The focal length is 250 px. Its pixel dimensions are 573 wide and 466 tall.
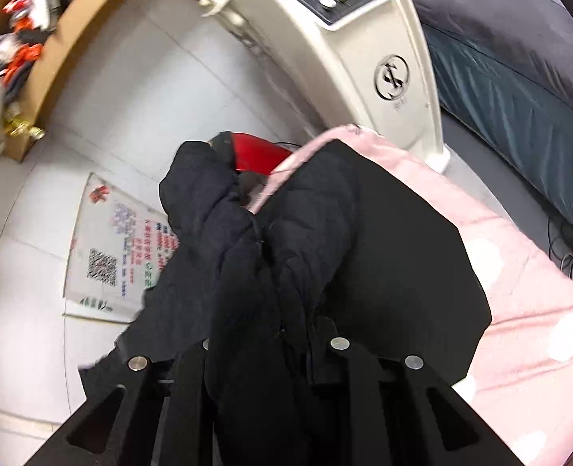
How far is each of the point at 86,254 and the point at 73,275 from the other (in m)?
0.100

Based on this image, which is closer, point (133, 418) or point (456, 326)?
point (133, 418)

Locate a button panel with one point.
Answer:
(342, 4)

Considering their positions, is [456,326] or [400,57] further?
[400,57]

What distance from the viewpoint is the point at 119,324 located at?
0.633 meters

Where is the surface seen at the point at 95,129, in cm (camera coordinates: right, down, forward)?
(-80.5, -44.6, 75.1)

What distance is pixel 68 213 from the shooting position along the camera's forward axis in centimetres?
63.4

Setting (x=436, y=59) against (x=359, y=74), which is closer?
(x=359, y=74)

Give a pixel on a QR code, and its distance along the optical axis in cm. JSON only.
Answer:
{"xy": [102, 267], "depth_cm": 66.5}

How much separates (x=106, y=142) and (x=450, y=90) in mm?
1505

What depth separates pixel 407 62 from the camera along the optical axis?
0.469m

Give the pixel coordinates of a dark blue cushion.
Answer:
[515,85]

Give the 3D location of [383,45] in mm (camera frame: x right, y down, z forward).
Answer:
(229, -424, 412)

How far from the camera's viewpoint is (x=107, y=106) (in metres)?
0.702

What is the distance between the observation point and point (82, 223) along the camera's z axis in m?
0.667

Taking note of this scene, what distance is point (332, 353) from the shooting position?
0.075m

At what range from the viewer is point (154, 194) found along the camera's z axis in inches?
45.50

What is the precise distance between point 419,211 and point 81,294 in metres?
0.849

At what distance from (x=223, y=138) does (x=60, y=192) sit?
0.695 meters

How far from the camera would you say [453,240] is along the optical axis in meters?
0.202
